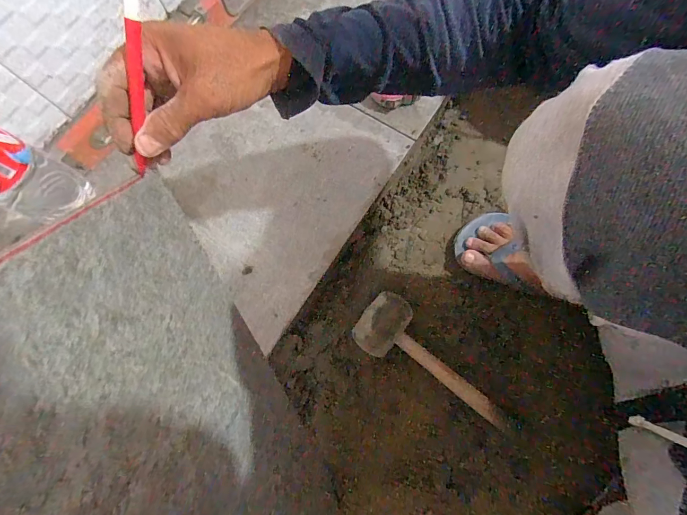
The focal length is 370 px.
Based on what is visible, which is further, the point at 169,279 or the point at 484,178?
the point at 484,178

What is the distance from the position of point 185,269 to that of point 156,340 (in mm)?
75

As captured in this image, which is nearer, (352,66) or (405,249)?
(352,66)

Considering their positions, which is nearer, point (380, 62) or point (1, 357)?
point (1, 357)

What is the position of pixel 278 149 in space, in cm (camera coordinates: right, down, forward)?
(-10.4, -17.4, 59.2)

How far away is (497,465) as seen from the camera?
53.3cm

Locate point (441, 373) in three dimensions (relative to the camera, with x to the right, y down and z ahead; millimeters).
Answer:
(143, 167, 535)

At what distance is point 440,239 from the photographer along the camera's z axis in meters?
0.60

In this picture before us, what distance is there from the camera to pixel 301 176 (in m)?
0.57

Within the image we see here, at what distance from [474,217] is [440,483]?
1.338ft

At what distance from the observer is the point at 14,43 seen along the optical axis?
1.687 ft

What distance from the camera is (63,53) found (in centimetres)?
57.7

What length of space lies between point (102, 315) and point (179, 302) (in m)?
0.08

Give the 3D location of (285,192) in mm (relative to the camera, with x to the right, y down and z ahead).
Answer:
(-90, -101, 570)

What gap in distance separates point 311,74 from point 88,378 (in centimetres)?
26.8

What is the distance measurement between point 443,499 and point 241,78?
23.20 inches

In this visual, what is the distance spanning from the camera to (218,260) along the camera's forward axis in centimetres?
55.4

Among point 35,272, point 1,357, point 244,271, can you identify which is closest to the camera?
point 1,357

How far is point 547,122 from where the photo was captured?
0.19 m

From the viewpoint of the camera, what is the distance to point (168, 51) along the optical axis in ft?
0.85

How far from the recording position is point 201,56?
0.26 meters

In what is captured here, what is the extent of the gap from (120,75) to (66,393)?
0.20 m

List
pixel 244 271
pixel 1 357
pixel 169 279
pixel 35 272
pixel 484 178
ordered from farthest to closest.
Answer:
pixel 484 178 → pixel 244 271 → pixel 169 279 → pixel 35 272 → pixel 1 357
